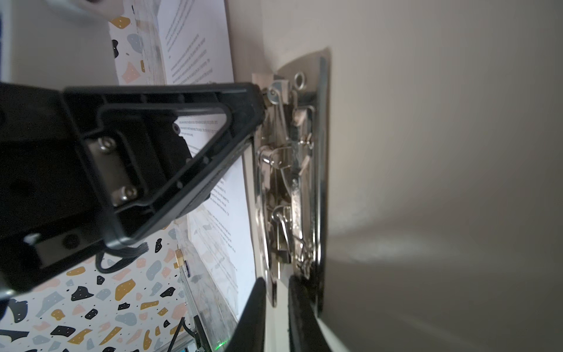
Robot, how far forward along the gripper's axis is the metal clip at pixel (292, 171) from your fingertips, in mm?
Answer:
10 mm from the fingertips.
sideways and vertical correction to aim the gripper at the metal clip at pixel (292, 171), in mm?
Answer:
Adjust 7 mm right and 53 mm up.
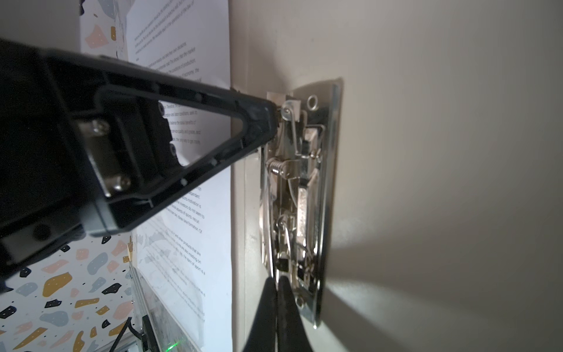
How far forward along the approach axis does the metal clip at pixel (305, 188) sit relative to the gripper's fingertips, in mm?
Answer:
About 11 mm.
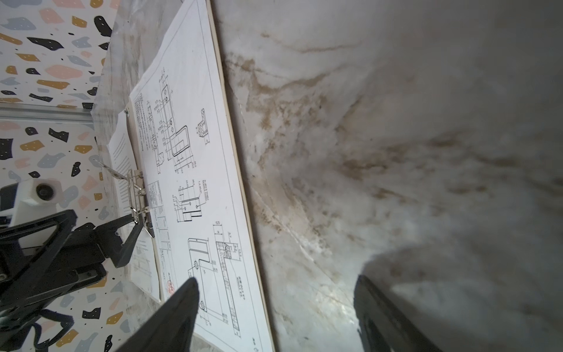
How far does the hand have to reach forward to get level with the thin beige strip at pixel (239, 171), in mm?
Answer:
Estimated 68 mm.
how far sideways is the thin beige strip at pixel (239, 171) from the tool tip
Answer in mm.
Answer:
Looks like 26 mm left.
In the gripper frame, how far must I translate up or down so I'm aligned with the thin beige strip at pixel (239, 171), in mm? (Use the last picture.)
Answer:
Move 24 mm up.
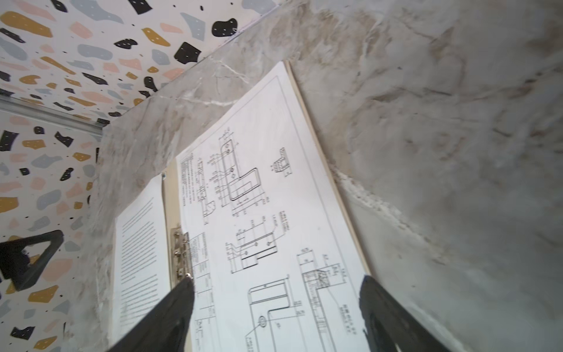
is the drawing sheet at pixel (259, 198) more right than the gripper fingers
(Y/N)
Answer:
N
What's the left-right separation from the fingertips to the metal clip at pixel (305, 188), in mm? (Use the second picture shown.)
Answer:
13 mm right, approximately.
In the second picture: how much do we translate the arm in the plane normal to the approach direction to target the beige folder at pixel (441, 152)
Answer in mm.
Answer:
Just 44 mm right and 69 mm up.
